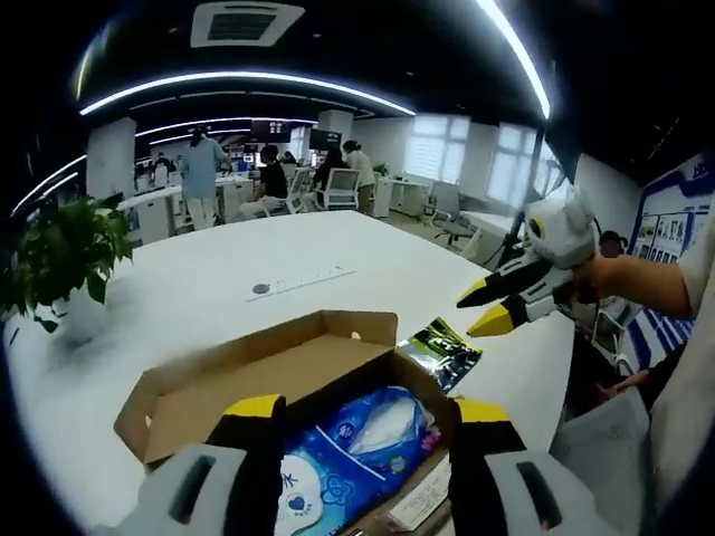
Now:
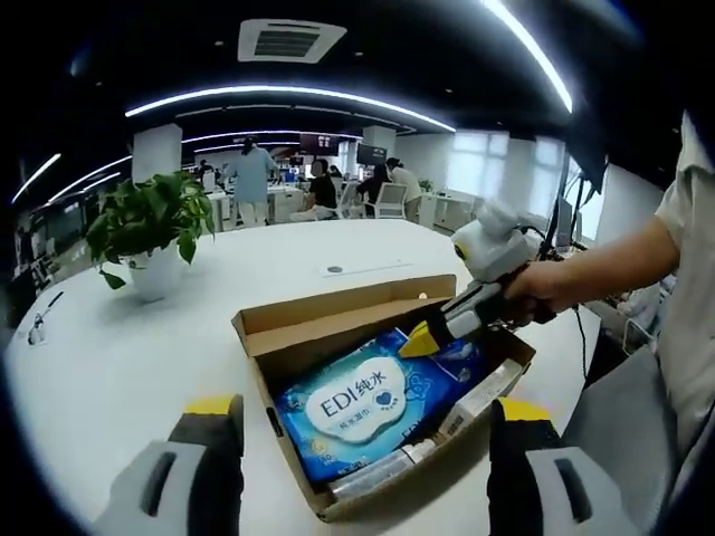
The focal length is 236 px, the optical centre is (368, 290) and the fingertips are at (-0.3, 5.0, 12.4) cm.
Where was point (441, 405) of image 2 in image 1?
[365, 510]
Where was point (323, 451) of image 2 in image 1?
out of view
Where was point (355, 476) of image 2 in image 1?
out of view
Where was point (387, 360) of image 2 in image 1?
[298, 460]
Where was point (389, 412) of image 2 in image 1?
[303, 518]
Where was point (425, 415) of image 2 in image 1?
[346, 521]
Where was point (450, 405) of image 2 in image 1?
[377, 510]
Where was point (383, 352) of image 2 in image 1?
[294, 450]
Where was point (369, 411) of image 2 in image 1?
[281, 517]
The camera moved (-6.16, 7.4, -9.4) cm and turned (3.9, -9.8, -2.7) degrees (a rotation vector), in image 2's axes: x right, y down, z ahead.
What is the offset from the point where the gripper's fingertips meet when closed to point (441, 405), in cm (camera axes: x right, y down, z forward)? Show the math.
In image 1: (365, 510)
Lens distortion: too large to triangulate
Depth ≈ 22.7 cm
Right of the camera ≈ 8.0 cm
Down from the camera ≈ 12.6 cm
From the fingertips = (right, down, depth) − fingertips = (8.0, 12.6, 22.7) − (-0.3, 5.0, 12.4) = (8.3, 7.6, 10.3) cm
If I closed now, would that point be between the fingertips? no
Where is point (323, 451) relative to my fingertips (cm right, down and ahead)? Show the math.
In image 1: out of view, so can't triangulate
Depth ≈ 17.9 cm
Right of the camera ≈ -4.2 cm
Down from the camera ≈ 14.9 cm
From the fingertips = (right, down, depth) − fingertips = (-4.2, 14.9, 17.9) − (-0.3, 5.0, 12.4) = (-3.9, 9.9, 5.5) cm
If I closed now, would that point be between the fingertips? no
